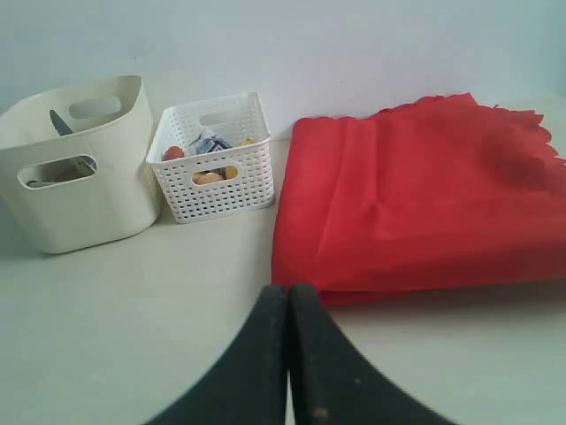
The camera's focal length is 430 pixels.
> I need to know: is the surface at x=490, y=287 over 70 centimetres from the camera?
No.
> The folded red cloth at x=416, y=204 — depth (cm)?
Around 46.5 centimetres.
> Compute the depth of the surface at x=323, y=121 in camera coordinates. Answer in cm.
66.8 centimetres from the camera.
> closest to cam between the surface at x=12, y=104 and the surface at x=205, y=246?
That would be the surface at x=205, y=246.
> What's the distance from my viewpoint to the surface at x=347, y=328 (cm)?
It's about 35.6 centimetres away.
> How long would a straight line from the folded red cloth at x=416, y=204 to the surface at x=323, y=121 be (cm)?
Looks like 25.0 centimetres.
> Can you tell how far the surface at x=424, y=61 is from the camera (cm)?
Depth: 65.1 centimetres.
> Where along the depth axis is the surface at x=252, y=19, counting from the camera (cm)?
62.0 centimetres.
